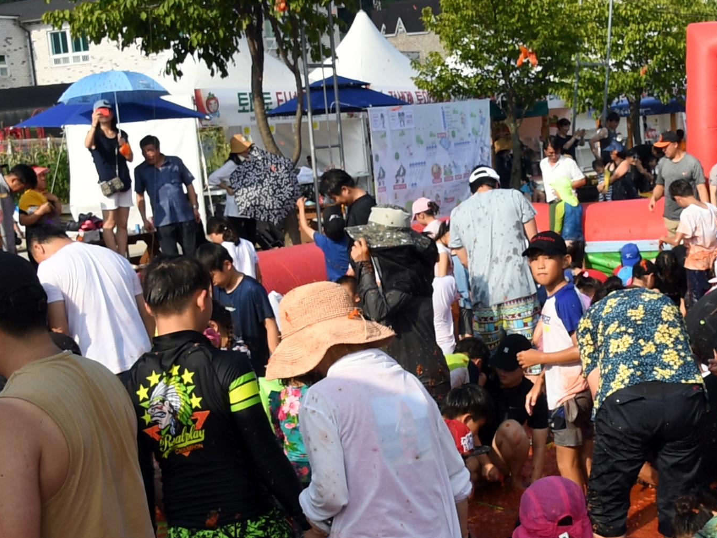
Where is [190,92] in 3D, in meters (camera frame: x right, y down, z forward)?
(-3.51, -3.79, 29.18)

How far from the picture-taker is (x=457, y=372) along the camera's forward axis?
24.8ft

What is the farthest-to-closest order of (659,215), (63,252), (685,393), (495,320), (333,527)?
(659,215), (495,320), (63,252), (685,393), (333,527)

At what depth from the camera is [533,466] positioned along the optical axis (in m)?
7.44

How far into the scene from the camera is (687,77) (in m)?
15.5

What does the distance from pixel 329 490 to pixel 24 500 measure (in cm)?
83

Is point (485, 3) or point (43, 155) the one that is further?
point (43, 155)

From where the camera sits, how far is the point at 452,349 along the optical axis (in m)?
7.94

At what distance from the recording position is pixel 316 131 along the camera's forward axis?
835 inches

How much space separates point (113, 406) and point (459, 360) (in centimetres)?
429

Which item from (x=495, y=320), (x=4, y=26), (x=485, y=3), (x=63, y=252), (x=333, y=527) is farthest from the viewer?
(x=4, y=26)

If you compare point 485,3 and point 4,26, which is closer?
point 485,3

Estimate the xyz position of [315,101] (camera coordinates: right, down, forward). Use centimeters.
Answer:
(-64, -273, 2162)

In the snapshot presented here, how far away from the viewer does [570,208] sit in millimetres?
13702

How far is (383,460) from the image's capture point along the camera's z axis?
362 centimetres

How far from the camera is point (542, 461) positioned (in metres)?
7.44

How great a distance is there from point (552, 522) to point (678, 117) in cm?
3364

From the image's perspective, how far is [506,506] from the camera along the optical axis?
23.0 feet

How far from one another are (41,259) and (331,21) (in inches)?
456

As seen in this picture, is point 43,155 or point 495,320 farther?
point 43,155

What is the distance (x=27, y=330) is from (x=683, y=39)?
34.0m

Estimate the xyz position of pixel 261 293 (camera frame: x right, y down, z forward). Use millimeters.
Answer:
(-561, 154, 7981)

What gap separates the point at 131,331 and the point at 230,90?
24.4 m
